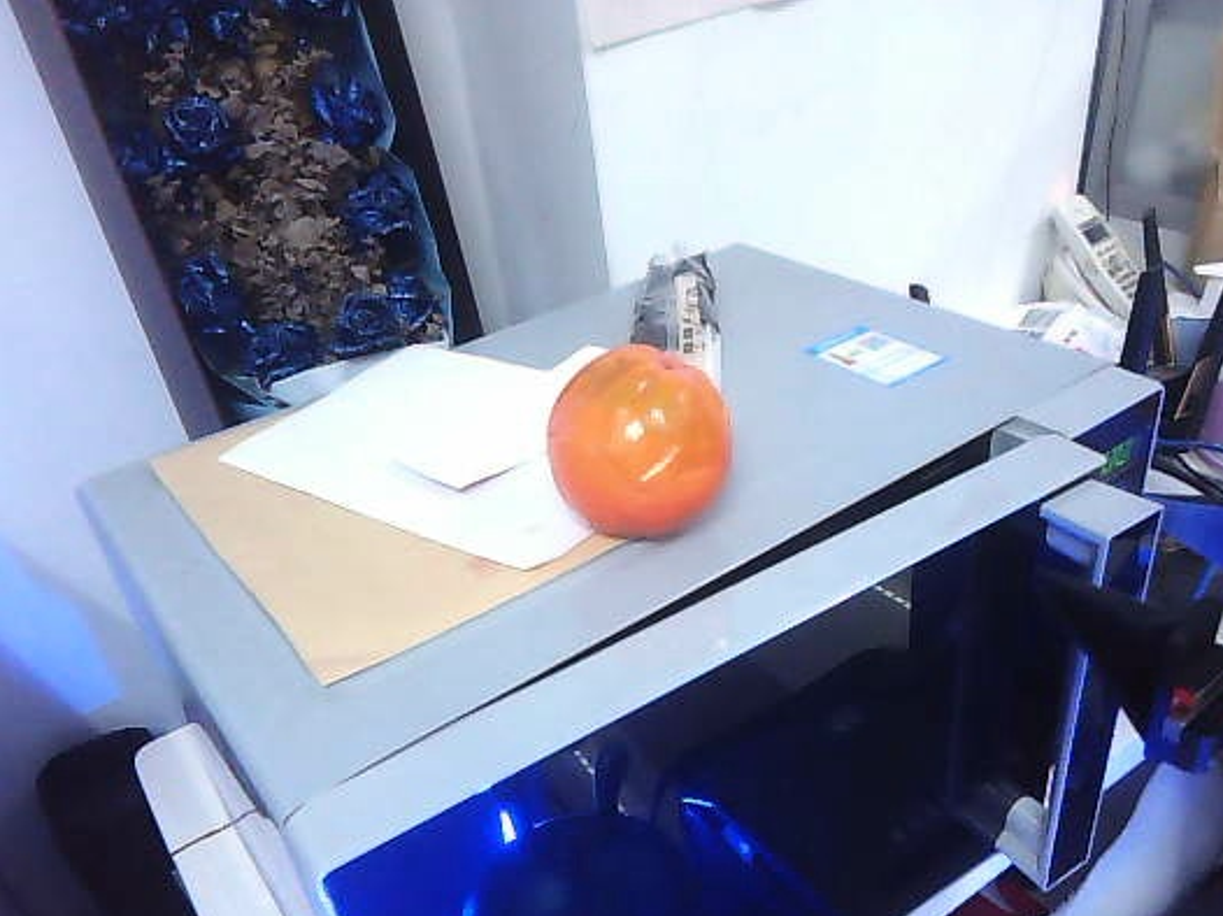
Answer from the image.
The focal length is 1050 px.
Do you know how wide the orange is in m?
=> 0.077 m.
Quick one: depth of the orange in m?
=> 0.405 m.
